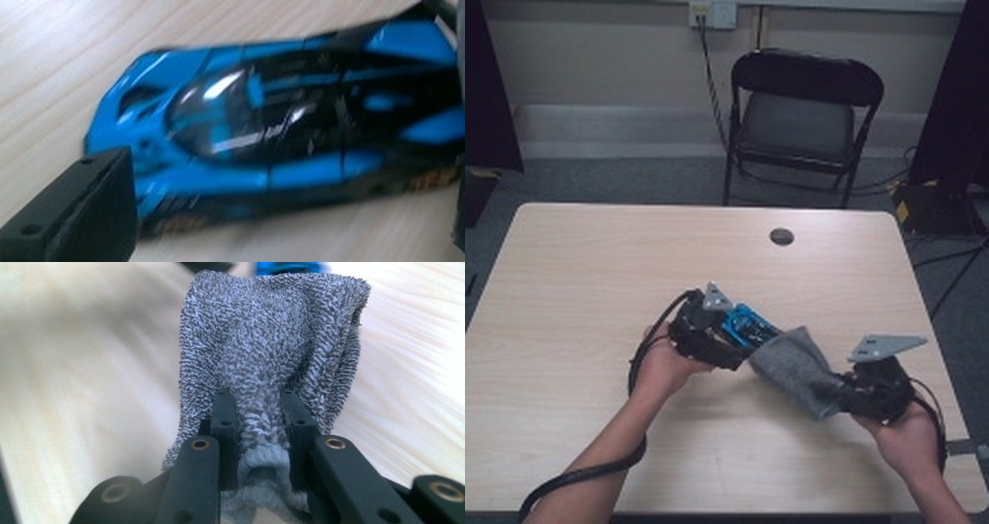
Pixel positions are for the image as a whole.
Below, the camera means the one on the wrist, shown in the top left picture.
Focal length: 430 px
Looking at this photo, what's the depth of the point at <92, 217>?
A. 11.5 cm
B. 3.7 cm
C. 7.9 cm
D. 5.4 cm
C
Please tell me the depth of the blue toy car at <280, 138> as seen from the camera.
A. 14.2 cm
B. 48.3 cm
C. 89.1 cm
D. 26.2 cm
A
Say how far the point at <452, 157> is from the blue toy car at <280, 138>.
A. 8.1 cm
B. 5.8 cm
B
What's the camera's distance to the point at <452, 157>?
A. 25.6 cm
B. 14.0 cm
B
